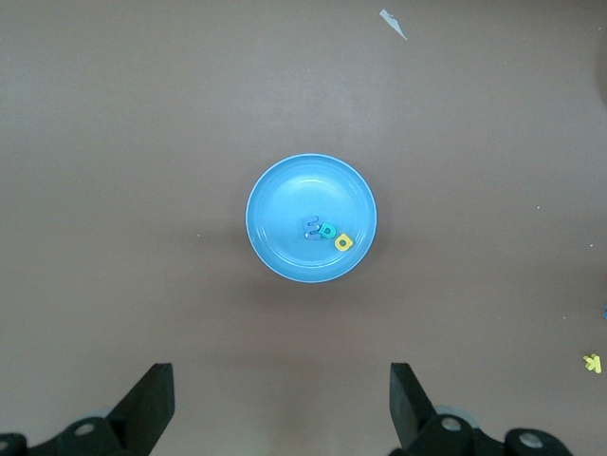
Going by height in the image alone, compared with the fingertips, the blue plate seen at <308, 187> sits higher.
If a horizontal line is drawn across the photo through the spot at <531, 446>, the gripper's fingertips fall above it.
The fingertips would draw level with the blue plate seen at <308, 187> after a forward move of 41 cm.
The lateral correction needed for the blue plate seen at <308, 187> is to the right.
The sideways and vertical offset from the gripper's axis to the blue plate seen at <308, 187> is 1 cm right and 9 cm up.
